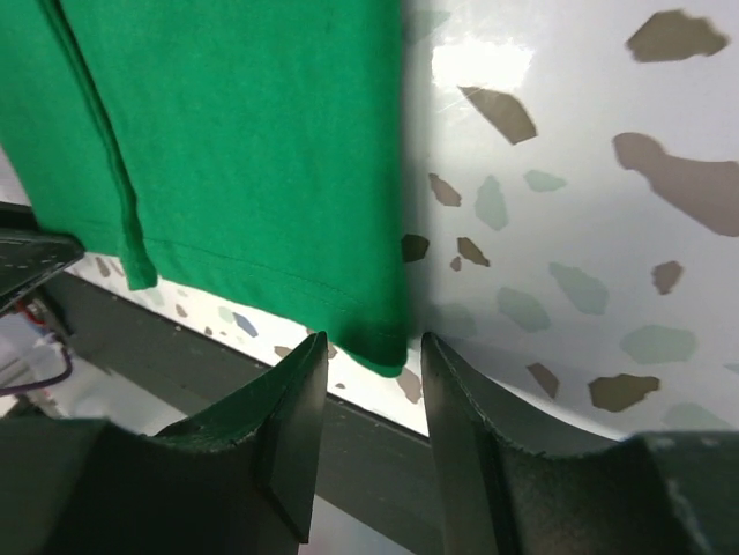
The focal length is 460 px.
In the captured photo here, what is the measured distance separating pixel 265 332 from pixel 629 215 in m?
0.163

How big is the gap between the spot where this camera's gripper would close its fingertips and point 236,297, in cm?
6.8

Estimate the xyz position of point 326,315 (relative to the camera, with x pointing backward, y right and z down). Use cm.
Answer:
(-16.0, -1.8, 1.1)

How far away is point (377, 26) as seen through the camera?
92 mm

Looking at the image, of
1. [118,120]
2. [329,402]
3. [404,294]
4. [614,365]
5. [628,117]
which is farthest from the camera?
[329,402]

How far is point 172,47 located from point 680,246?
137 millimetres

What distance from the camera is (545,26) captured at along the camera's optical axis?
0.080m

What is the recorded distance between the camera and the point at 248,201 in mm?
149

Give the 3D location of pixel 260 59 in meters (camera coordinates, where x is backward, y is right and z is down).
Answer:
(-0.113, -0.030, -0.056)

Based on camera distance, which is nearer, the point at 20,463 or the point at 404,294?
the point at 20,463

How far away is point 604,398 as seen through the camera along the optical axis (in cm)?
12.3

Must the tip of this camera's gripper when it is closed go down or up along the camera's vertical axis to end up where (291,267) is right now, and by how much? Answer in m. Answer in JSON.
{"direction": "up", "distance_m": 0.024}

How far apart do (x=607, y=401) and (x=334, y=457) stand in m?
0.161

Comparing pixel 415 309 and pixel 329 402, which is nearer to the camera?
pixel 415 309

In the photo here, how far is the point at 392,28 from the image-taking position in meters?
0.092

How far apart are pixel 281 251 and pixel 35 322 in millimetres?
405

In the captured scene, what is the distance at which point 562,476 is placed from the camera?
1.77 inches

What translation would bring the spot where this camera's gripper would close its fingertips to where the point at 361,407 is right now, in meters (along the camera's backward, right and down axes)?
(-0.053, -0.006, 0.037)

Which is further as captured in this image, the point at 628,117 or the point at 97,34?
the point at 97,34

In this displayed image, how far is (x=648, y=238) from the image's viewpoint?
0.303 ft

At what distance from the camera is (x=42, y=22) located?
0.487ft

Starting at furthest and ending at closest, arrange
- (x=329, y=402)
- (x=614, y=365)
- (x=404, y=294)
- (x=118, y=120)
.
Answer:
(x=329, y=402)
(x=118, y=120)
(x=404, y=294)
(x=614, y=365)

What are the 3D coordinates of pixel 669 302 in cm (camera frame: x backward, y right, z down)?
(-9.8, 6.3, 0.4)

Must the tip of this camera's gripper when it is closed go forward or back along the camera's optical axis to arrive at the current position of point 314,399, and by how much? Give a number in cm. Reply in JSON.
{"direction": "back", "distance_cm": 3.5}

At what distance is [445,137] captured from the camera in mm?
104

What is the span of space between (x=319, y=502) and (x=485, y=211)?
259 mm
